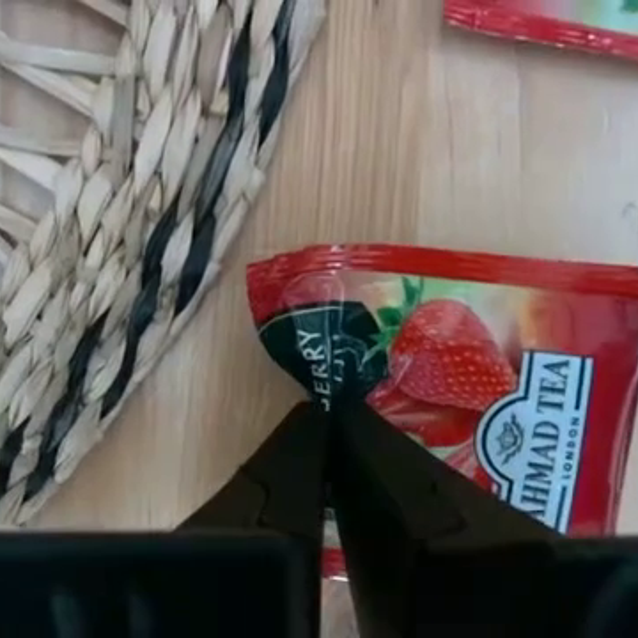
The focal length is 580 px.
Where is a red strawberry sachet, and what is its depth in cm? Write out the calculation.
Pixel: (484, 344)
Edge pixels: (287, 371), (635, 404)
Apparent span = sqrt((635 - 287)**2 + (404 - 371)**2) = 350 px
Actual span ~ 5.5 cm
Depth = focal length * actual span / apparent span = 580 * 5.5 / 350 = 9.1 cm
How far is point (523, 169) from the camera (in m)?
0.087
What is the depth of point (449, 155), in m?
0.086
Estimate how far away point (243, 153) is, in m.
0.084
